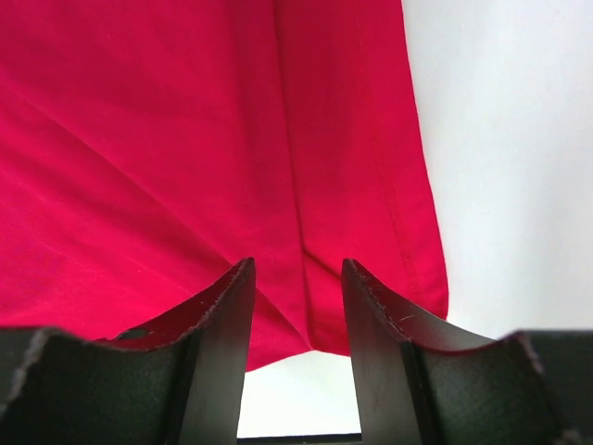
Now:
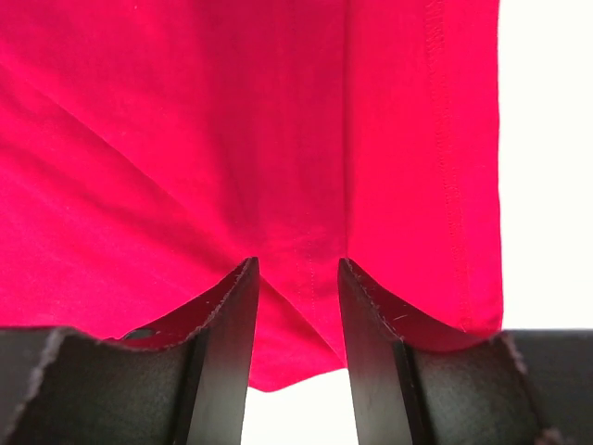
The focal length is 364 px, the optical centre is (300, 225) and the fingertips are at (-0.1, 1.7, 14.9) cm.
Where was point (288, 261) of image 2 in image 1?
[251, 249]
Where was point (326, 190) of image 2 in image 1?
[279, 187]
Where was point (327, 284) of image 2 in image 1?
[285, 268]
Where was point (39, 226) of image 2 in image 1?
[36, 221]
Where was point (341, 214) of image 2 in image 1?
[293, 207]
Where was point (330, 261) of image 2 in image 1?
[287, 248]
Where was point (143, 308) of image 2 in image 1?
[131, 295]
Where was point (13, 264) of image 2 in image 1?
[14, 255]
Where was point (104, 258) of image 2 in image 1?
[94, 249]
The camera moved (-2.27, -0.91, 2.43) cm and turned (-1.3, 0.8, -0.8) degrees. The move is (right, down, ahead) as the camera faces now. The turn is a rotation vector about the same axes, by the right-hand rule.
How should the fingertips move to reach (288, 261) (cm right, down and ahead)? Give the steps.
Match in image 1: (251, 249)
Lens distortion: small
Corrected for the turn = (251, 249) rotated by (1.3, -0.8, 0.8) degrees = (246, 240)
Shift in x = 246 − 288 = -42 px
Pixels from centre = 246 − 300 = -54 px
Depth = (focal length × move right − pixels from centre × move ahead) / shift = (364 × (-2.27) − (-54) × 2.43) / (-42) = (-826.28 − (-131.22)) / (-42) = -695.06 / (-42) = 16.5 cm
Right of the camera = (x − centre x) × depth / focal length = (288 − 300) × 16.5 / 364 = -0.5 cm
Down from the camera = (y − centre y) × depth / focal length = (261 − 225) × 16.5 / 364 = 1.6 cm
From the fingertips = (right, down, depth) − fingertips = (-0.5, 1.6, 16.5) − (-0.1, 1.7, 14.9) = (-0.4, -0.1, 1.6) cm
Is that point where the fingertips would close? maybe
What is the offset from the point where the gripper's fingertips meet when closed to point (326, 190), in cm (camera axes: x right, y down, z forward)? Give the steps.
Match in image 1: (279, 187)
Lens distortion: small
Corrected for the turn = (279, 187) rotated by (1.3, -0.8, 0.8) degrees = (274, 178)
Shift in x = 274 − 326 = -52 px
Pixels from centre = 274 − 300 = -26 px
Depth = (focal length × move right − pixels from centre × move ahead) / shift = (364 × (-2.27) − (-26) × 2.43) / (-52) = (-826.28 − (-63.18)) / (-52) = -763.1 / (-52) = 14.7 cm
Right of the camera = (x − centre x) × depth / focal length = (326 − 300) × 14.7 / 364 = 1.1 cm
Down from the camera = (y − centre y) × depth / focal length = (190 − 225) × 14.7 / 364 = -1.4 cm
From the fingertips = (right, down, depth) − fingertips = (1.1, -1.4, 14.7) − (-0.1, 1.7, 14.9) = (1.2, -3.1, -0.2) cm
Is that point where the fingertips would close? no
